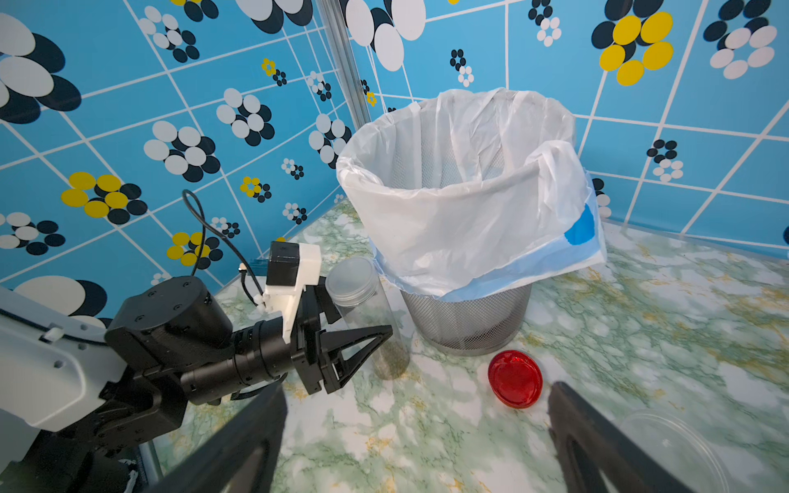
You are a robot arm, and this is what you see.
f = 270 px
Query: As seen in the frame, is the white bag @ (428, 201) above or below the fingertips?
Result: Above
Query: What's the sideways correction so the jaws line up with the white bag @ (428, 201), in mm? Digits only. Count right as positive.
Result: 13
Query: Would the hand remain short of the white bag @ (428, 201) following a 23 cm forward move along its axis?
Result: No
